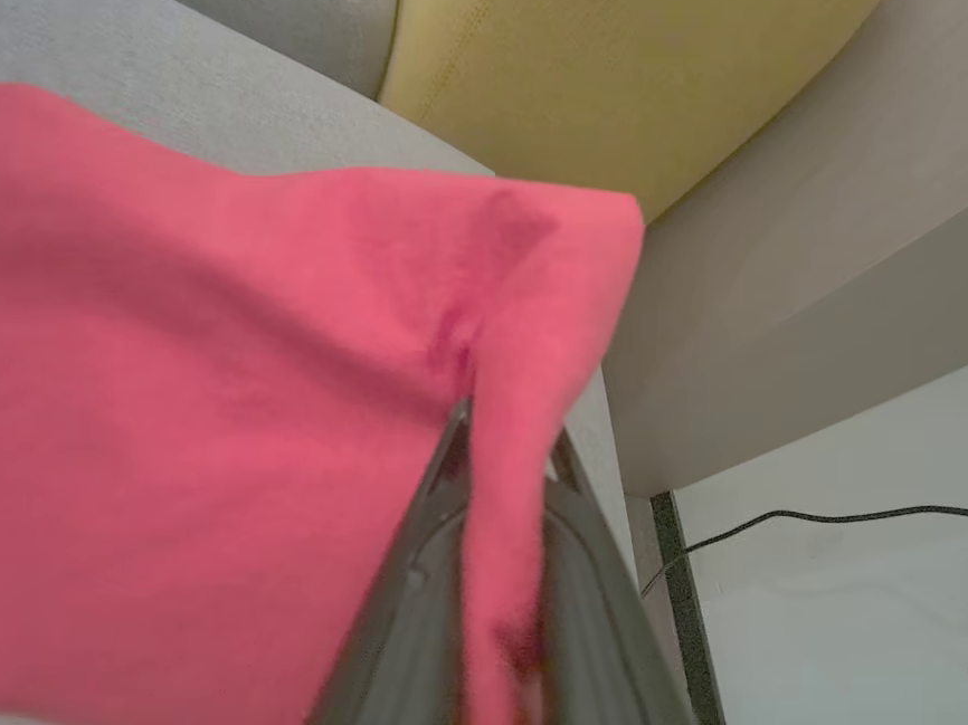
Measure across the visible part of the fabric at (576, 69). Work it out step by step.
Actual size ≈ 37.5 cm
Edge pixels: (388, 69), (818, 69)
Size in the image = 818 - 388 = 430 px
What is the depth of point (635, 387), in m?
0.589
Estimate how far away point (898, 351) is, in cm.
50.1
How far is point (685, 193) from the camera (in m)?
0.578
